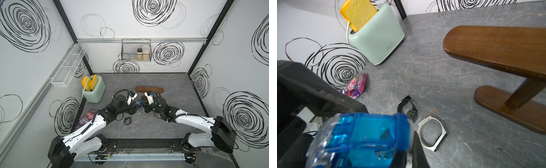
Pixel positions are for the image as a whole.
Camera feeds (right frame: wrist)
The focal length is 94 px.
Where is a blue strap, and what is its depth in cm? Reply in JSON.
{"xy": [366, 130], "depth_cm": 6.5}
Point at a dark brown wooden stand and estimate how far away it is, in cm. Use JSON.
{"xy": [495, 43], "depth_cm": 11.4}
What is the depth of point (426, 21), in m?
0.500
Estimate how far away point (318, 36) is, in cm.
43.7
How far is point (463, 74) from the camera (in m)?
0.273
